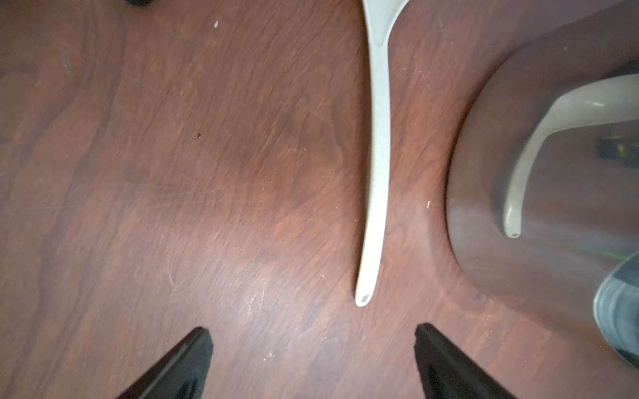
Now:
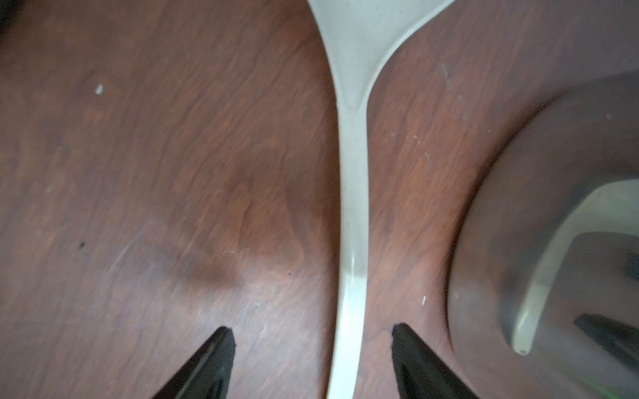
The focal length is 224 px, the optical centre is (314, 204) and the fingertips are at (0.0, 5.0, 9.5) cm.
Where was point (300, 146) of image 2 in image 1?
[341, 73]
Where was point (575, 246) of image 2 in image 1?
[546, 144]
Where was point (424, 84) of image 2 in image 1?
[426, 32]
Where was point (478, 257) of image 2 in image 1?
[470, 167]
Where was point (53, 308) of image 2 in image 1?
[178, 181]
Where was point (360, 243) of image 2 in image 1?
[385, 146]
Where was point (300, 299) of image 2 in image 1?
[339, 193]
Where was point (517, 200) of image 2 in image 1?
[498, 120]
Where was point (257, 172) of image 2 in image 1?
[312, 91]
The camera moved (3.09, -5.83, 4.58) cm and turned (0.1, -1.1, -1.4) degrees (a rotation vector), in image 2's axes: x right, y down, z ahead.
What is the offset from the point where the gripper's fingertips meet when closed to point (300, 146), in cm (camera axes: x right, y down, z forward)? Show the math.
Same point in image 1: (341, 73)
Lens distortion: small, but non-square pixels can throw off triangulation
Depth by eye: about 11.1 cm
Right of the camera: about -0.7 cm
Down from the camera: about -2.7 cm
Offset = (right, down, depth) - fingertips = (-0.7, -2.7, 11.1) - (0.0, 5.0, 9.5) = (-0.7, -7.7, 1.6) cm
Between the fingers? no
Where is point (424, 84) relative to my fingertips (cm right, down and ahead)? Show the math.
Same point in image 1: (426, 32)
Lens distortion: small, but non-square pixels can throw off triangulation
Depth by eye: about 12.1 cm
Right of the camera: about 5.9 cm
Down from the camera: about -6.1 cm
Offset = (right, down, depth) - fingertips = (5.9, -6.1, 12.1) - (0.0, 5.0, 9.5) = (5.9, -11.1, 2.6) cm
Between the fingers? no
